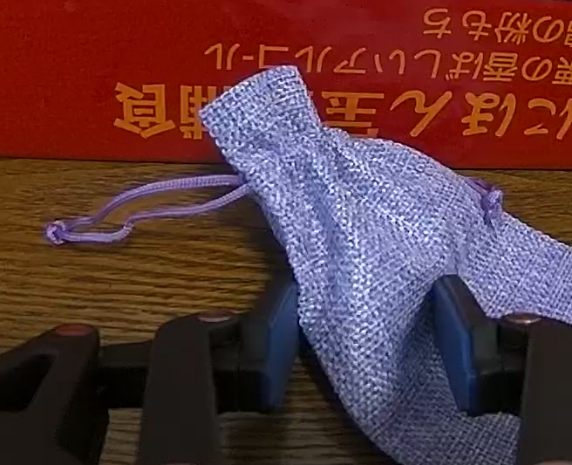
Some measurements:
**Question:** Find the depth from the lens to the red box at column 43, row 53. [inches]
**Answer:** approximately 7.1 inches

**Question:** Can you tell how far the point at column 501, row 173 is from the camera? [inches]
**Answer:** approximately 8.6 inches

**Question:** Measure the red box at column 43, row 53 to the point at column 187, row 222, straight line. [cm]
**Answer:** approximately 6.7 centimeters

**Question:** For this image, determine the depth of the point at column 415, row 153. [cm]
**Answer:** approximately 17.7 centimeters

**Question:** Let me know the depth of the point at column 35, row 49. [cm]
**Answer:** approximately 17.9 centimeters

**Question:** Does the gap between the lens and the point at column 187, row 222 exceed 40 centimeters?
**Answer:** no

